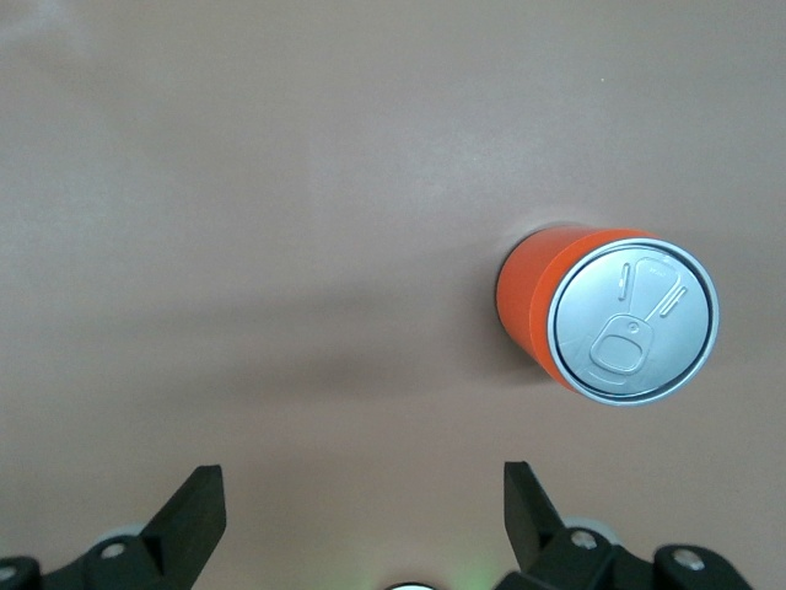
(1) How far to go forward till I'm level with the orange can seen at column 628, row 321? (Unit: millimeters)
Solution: Approximately 291 mm.
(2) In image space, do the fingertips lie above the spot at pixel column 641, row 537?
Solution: Yes.
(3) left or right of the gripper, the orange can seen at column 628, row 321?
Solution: Confirmed: right.
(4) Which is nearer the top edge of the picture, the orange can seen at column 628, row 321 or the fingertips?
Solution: The orange can seen at column 628, row 321 is nearer the top of the picture than the fingertips.
